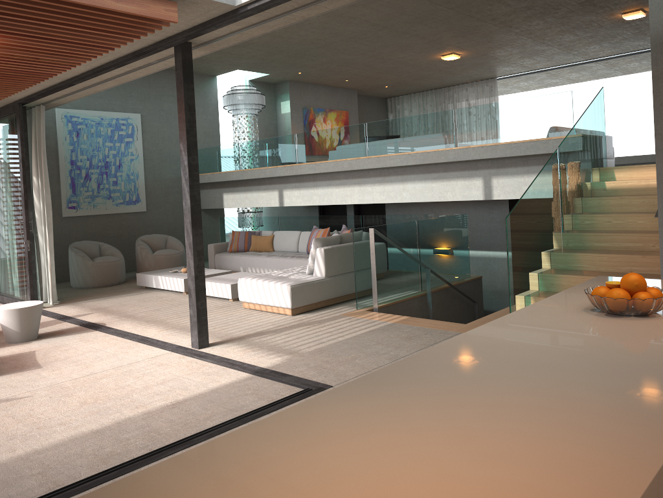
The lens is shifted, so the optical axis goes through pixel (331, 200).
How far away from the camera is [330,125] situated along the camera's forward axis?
15.5 meters

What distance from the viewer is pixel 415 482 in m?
1.06

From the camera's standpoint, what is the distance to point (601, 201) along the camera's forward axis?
6477 millimetres

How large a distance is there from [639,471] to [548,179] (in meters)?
5.20

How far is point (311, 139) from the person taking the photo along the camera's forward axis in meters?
10.3

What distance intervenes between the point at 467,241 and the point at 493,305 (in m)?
1.79

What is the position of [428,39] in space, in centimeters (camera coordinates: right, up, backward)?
(190, 315, -1117)

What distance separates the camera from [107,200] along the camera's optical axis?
11.4 metres

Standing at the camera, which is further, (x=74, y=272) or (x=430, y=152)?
(x=74, y=272)

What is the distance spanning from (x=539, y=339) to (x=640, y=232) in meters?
4.49

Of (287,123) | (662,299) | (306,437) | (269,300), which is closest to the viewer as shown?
(306,437)

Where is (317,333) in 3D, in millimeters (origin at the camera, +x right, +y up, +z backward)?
(-142, -1356, -5855)

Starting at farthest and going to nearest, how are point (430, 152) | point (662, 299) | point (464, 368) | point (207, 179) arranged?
point (207, 179)
point (430, 152)
point (662, 299)
point (464, 368)

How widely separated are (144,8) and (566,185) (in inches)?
184

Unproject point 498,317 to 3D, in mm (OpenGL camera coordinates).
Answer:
(1787, -1247, -6132)

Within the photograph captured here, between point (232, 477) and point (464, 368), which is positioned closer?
point (232, 477)

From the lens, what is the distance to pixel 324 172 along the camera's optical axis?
33.0 ft

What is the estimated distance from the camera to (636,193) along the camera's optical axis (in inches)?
257

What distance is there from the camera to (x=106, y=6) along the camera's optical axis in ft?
12.6

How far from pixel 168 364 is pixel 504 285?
21.2ft

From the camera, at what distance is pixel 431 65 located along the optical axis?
1367 cm

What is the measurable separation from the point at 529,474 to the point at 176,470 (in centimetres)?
69

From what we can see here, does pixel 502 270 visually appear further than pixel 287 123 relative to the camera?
No
